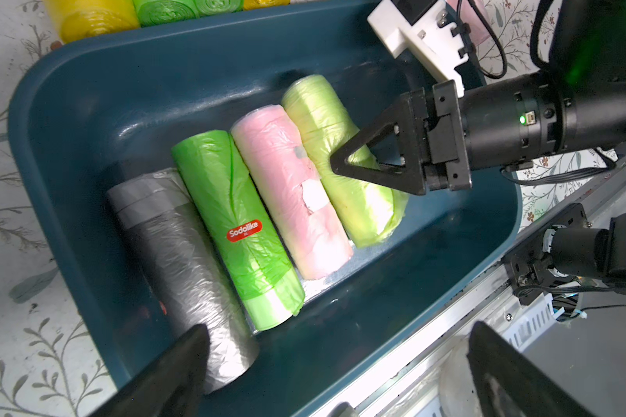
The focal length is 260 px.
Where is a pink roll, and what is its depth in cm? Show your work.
Pixel: (265, 133)
Opposite edges: (254, 110), (331, 272)
Size in pixels = √((331 − 254)² + (272 − 110)²) = 179 px
Physical size ≈ 12.9 cm
Depth = focal length × physical size / size in pixels = 260 × 12.9 / 179 = 18.7 cm
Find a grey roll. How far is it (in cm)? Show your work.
Pixel: (166, 235)
Opposite edges: (137, 177), (237, 377)
Size in pixels = √((237 − 137)² + (377 − 177)²) = 224 px
Physical size ≈ 14.4 cm
Depth = focal length × physical size / size in pixels = 260 × 14.4 / 224 = 16.7 cm
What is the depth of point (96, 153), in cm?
18.7
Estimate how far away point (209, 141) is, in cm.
18.7
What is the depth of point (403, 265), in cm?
27.7
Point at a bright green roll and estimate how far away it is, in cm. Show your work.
Pixel: (370, 206)
Opposite edges: (289, 89), (391, 233)
Size in pixels = √((391 − 289)² + (233 − 89)²) = 176 px
Physical size ≈ 14.0 cm
Depth = focal length × physical size / size in pixels = 260 × 14.0 / 176 = 20.7 cm
